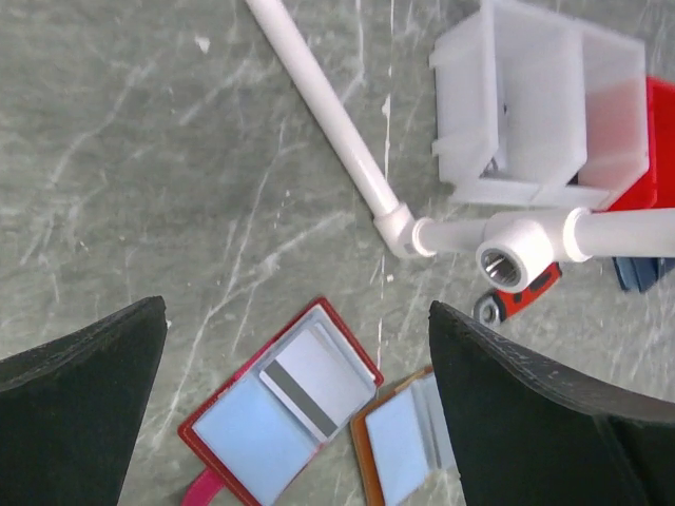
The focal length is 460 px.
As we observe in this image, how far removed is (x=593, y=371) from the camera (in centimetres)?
58.4

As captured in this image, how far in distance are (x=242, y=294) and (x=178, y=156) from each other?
0.391 ft

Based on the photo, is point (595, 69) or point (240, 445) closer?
point (240, 445)

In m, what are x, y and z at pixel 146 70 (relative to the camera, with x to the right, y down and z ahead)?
(-0.145, -0.138, 0.336)

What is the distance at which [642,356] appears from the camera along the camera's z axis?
637 millimetres

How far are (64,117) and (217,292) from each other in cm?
16.6

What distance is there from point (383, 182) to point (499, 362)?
1.046 ft

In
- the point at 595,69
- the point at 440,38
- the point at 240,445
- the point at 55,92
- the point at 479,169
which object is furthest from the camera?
the point at 595,69

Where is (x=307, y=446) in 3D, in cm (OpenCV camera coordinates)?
(-2.6, 16.3, 38.1)

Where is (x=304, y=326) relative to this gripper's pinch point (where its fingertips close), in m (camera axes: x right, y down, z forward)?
(-0.014, 0.042, 0.225)

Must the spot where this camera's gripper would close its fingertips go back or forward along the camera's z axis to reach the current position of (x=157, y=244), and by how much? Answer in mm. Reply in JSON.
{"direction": "forward", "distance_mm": 188}

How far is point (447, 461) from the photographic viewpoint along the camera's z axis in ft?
1.499

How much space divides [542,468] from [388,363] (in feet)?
1.194

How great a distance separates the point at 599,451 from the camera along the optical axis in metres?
0.062

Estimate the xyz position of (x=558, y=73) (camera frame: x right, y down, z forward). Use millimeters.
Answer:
(218, -178, 461)

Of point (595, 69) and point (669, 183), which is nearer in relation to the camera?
point (595, 69)

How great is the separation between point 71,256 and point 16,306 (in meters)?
0.047

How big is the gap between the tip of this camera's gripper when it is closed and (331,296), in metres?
0.259

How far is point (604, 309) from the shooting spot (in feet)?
1.964

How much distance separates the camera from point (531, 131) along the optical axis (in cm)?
48.8

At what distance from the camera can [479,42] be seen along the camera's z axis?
0.409 metres

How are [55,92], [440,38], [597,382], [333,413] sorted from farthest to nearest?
[440,38] > [333,413] > [55,92] > [597,382]

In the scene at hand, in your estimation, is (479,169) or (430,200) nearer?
(479,169)

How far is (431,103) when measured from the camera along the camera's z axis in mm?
469

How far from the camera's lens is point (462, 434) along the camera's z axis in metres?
0.116

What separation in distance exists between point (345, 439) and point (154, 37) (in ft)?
1.214

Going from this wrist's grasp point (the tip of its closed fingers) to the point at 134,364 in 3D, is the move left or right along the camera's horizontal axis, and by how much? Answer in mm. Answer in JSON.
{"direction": "left", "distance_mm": 42}
